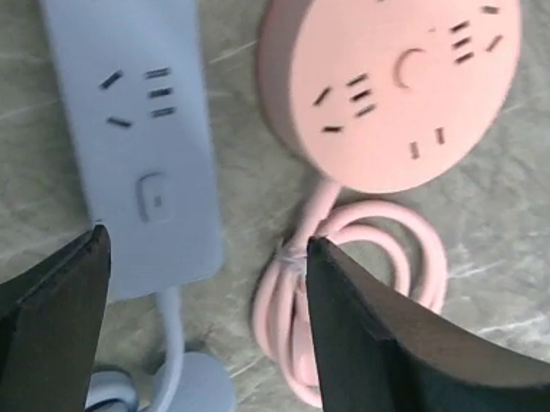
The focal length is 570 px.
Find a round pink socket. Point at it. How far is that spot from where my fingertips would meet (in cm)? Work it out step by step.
Where the fingertips would meet: at (207, 246), depth: about 14.9 cm
Round pink socket: at (390, 42), depth: about 20.0 cm
Ahead = object depth - fingertip depth = 20.0 - 14.9 = 5.1 cm
Right of the fingertips: about 6.3 cm
Down from the fingertips: about -6.6 cm
Straight-line distance = sqrt(ahead^2 + right^2 + down^2) = sqrt(5.1^2 + 6.3^2 + (-6.6)^2) = 10.5 cm
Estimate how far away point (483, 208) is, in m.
0.293
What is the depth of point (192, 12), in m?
0.172
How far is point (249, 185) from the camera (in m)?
0.236
